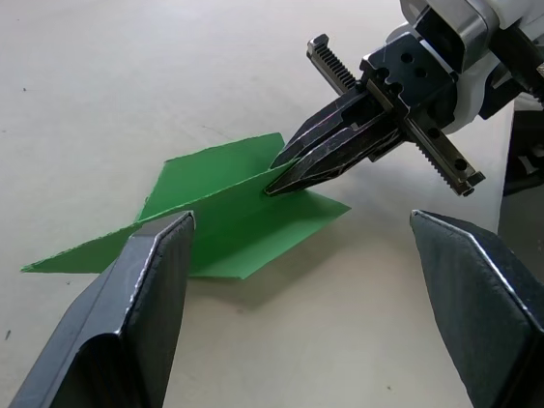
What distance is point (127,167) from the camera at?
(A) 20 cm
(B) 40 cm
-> (A)
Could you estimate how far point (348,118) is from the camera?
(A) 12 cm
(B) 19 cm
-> (B)
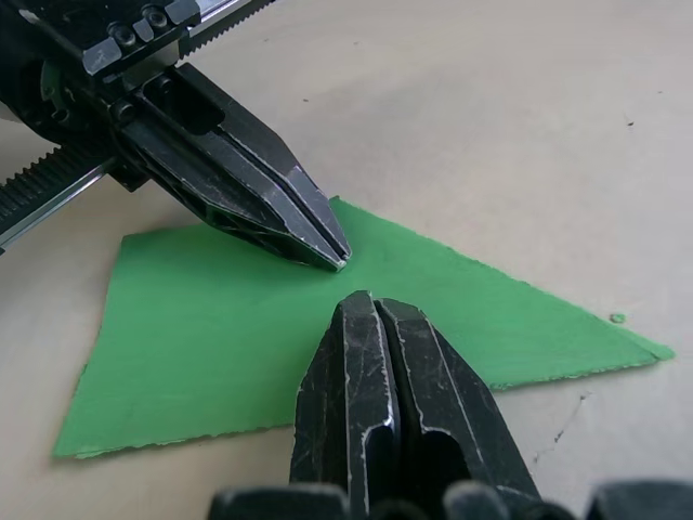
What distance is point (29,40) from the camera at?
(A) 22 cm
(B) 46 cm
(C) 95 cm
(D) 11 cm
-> (D)
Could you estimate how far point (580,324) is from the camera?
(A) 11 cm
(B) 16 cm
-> (A)
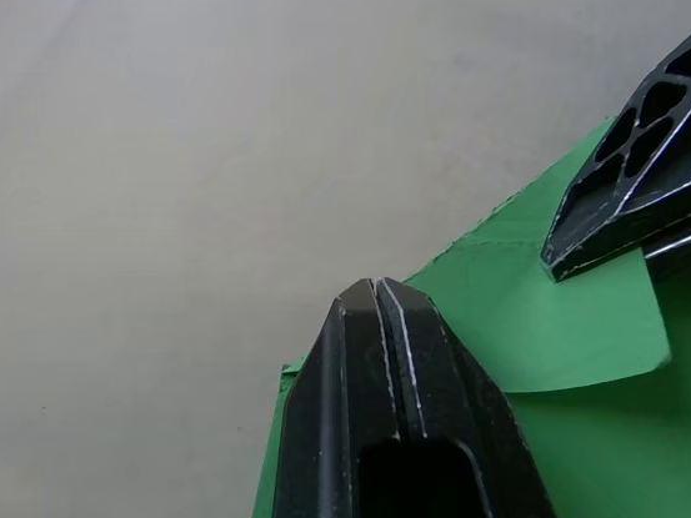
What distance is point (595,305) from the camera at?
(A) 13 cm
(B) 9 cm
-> (B)
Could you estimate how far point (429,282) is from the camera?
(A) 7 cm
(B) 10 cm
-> (B)
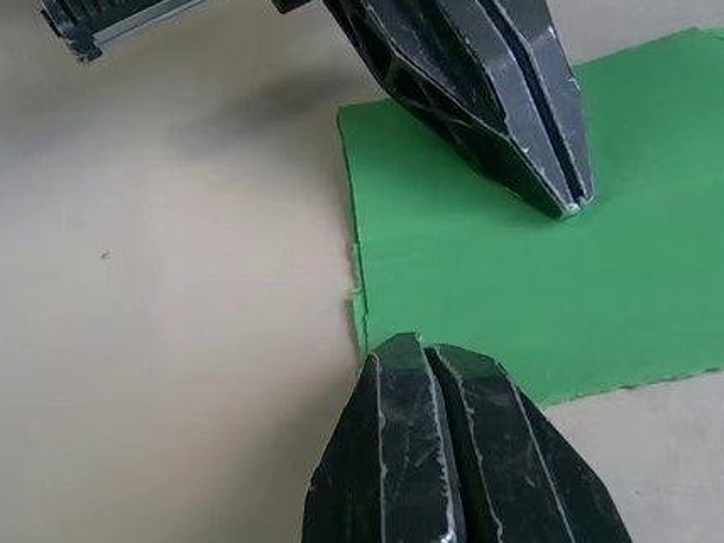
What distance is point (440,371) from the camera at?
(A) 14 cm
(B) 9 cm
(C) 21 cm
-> (B)
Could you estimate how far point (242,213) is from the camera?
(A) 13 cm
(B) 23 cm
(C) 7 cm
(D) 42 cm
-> (A)
